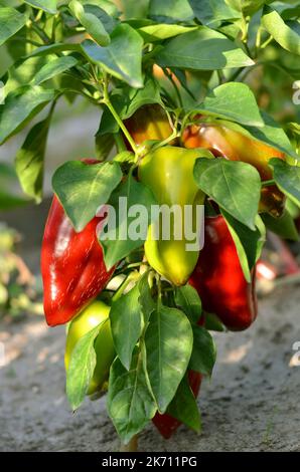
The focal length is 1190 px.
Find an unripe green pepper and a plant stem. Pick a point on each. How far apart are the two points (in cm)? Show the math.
Unripe green pepper: pixel (171, 193), depth ~ 78.9 cm
Plant stem: pixel (116, 114), depth ~ 79.3 cm
Difference across the image ~ 6.4 cm
Depth difference = 79.3 - 78.9 = 0.4 cm
Straight-line distance = sqrt(difference across the image**2 + depth difference**2) = sqrt(6.4**2 + 0.4**2) = 6.4 cm
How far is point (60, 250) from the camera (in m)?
0.83
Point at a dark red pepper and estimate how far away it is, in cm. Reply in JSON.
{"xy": [69, 266], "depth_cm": 83.0}
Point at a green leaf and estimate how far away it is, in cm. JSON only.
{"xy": [167, 352], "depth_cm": 79.8}
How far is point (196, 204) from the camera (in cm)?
80.6
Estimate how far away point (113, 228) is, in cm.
75.3
